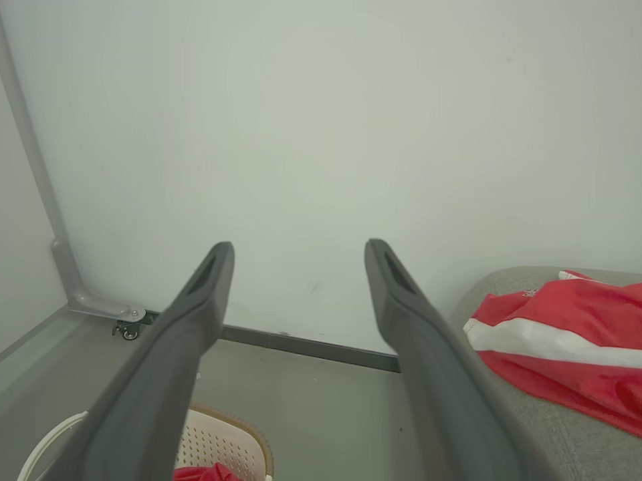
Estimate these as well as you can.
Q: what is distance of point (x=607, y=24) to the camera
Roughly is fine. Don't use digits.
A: Forty-five centimetres
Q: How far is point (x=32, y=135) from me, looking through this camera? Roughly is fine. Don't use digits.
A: Fifty-six centimetres
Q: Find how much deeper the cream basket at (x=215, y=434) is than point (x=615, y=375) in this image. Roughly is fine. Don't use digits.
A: Fifteen centimetres
